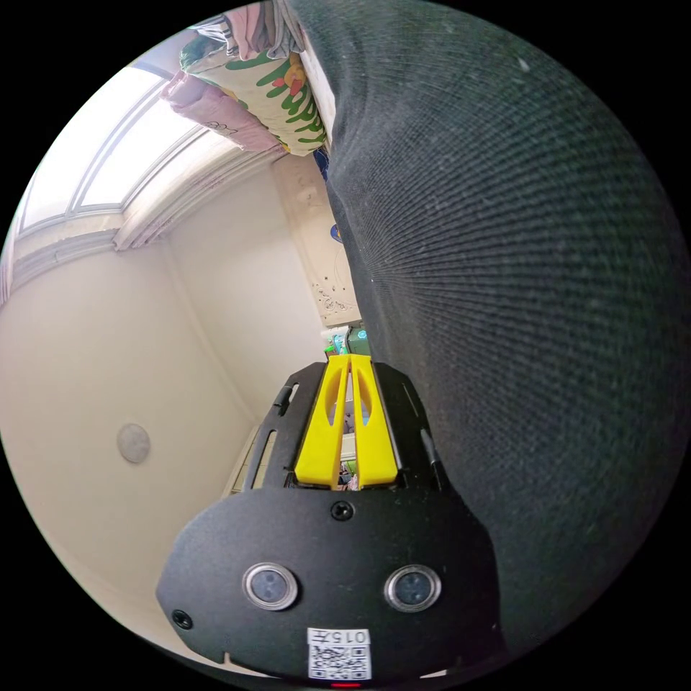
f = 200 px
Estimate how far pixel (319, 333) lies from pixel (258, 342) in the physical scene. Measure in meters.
0.97
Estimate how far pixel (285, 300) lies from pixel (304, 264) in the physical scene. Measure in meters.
0.54
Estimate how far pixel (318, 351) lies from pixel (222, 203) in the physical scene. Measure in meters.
2.52
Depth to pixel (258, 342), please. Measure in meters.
2.85
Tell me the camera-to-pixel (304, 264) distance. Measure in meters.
2.35
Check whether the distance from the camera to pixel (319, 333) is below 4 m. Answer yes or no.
Yes
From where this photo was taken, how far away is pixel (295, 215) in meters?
2.05
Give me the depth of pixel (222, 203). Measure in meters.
1.94
